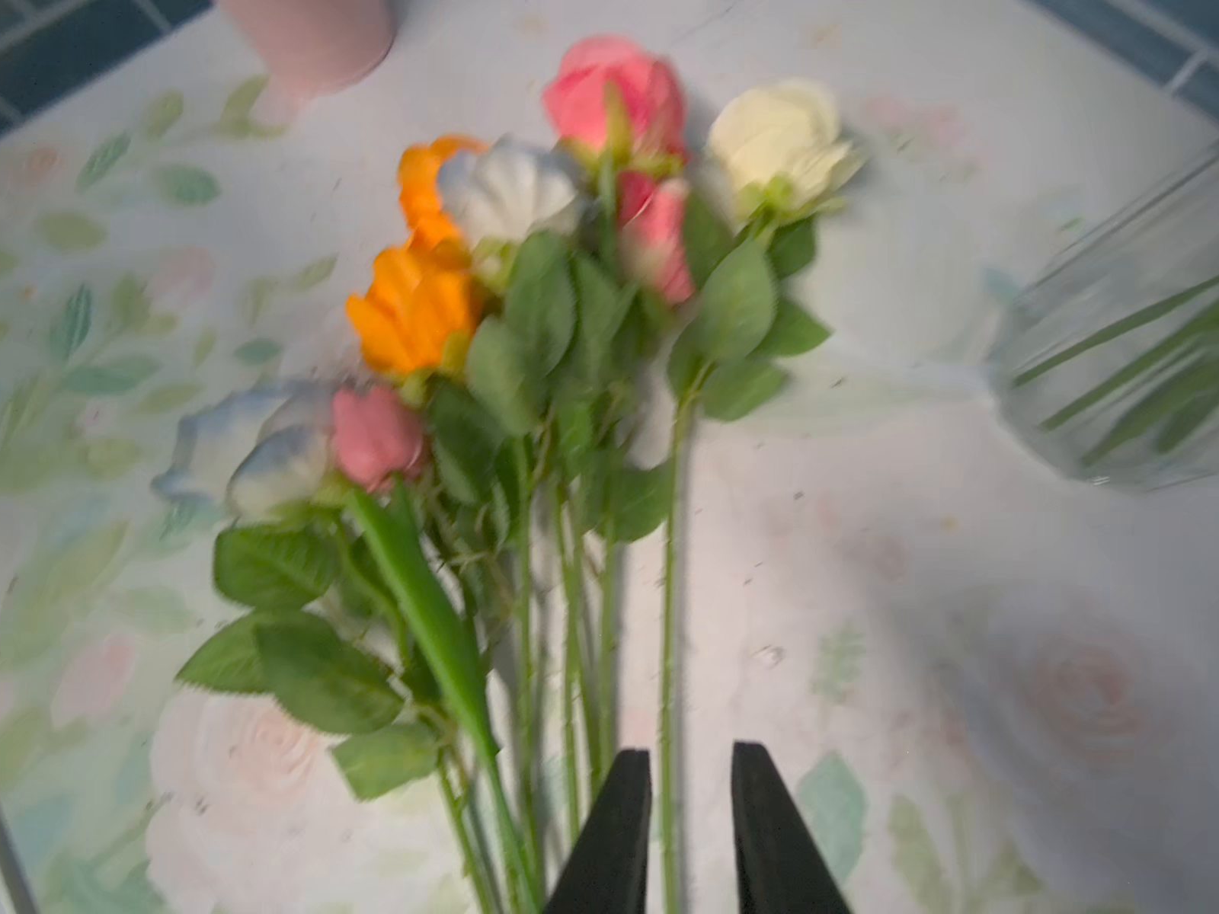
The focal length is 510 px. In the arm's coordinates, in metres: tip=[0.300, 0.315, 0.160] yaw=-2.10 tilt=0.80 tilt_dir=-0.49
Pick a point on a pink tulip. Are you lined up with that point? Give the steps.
Pink tulip: pixel (379, 429)
Going straight down, the gripper lands at: (692, 705)
Offset right in the picture: about -0.137 m
Offset up in the picture: about 0.106 m
Picture right, in the arm's axes = (cos(yaw), sin(yaw)) = (cos(-2.10), sin(-2.10)) = (-0.505, -0.863)
Picture up, in the arm's axes = (-sin(yaw), cos(yaw)) = (0.863, -0.505)
Move = offset right * picture right + offset up * picture up = -0.137 * (-0.505, -0.863) + 0.106 * (0.863, -0.505) = (0.161, 0.065) m
New position = tip + move = (0.300, 0.315) + (0.161, 0.065) = (0.461, 0.380) m
Length of the move = sqrt(0.161^2 + 0.065^2) = 0.174 m
Lined up (within 0.02 m)? 0.174 >= 0.02, so no
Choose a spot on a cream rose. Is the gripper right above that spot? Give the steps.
Cream rose: pixel (775, 131)
Going straight down, the gripper lands at: (692, 705)
Offset right in the picture: about 0.042 m
Offset up in the picture: about 0.254 m
Picture right, in the arm's axes = (cos(yaw), sin(yaw)) = (cos(-2.10), sin(-2.10)) = (-0.505, -0.863)
Picture up, in the arm's axes = (-sin(yaw), cos(yaw)) = (0.863, -0.505)
Move = offset right * picture right + offset up * picture up = 0.042 * (-0.505, -0.863) + 0.254 * (0.863, -0.505) = (0.198, -0.165) m
New position = tip + move = (0.300, 0.315) + (0.198, -0.165) = (0.498, 0.150) m
Length of the move = sqrt(0.198^2 + (-0.165)^2) = 0.258 m
Lined up (within 0.02 m)? 0.258 >= 0.02, so no
